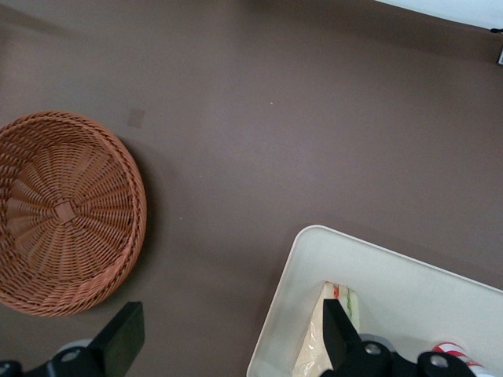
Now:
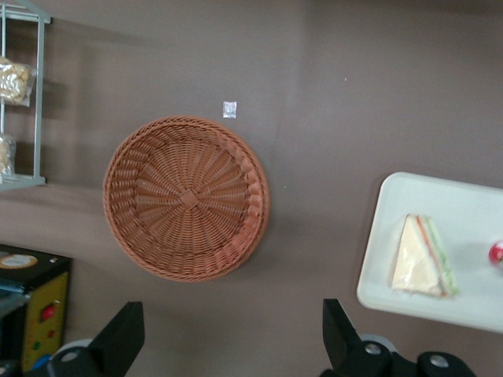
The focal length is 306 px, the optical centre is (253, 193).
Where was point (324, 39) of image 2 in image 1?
[254, 56]
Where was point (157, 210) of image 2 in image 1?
[29, 218]
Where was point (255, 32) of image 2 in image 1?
[180, 38]
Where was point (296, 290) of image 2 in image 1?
[173, 354]
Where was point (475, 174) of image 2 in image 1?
[418, 245]
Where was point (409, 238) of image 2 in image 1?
hidden
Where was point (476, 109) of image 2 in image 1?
[425, 163]
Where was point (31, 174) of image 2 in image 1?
out of view
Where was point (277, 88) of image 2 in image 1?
[193, 102]
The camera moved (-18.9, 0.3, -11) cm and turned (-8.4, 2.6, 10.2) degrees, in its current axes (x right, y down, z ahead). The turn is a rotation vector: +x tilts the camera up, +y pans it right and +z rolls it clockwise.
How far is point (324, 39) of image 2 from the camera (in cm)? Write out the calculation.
In image 1: (254, 56)
Lens distortion: small
With the camera's turn undone = (254, 56) rotated by (8.4, -2.6, -10.2) degrees = (209, 1)
Parallax in x = 209 - 324 = -115 px
Pixels from centre = 209 - 253 = -44 px
Depth = (focal length · move right - pixels from centre · move ahead) / parallax = (306 · (-18.9) - (-44) · (-11)) / (-115) = (-5783.4 - 484) / (-115) = -6267.4 / (-115) = 54.5 cm
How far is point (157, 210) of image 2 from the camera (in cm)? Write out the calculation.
In image 1: (29, 218)
Lens distortion: small
With the camera's turn undone = (29, 218) rotated by (8.4, -2.6, -10.2) degrees = (14, 215)
Parallax in x = 14 - 157 = -143 px
Pixels from centre = 14 - 253 = -239 px
Depth = (focal length · move right - pixels from centre · move ahead) / parallax = (306 · (-18.9) - (-239) · (-11)) / (-143) = (-5783.4 - 2629) / (-143) = -8412.4 / (-143) = 58.8 cm
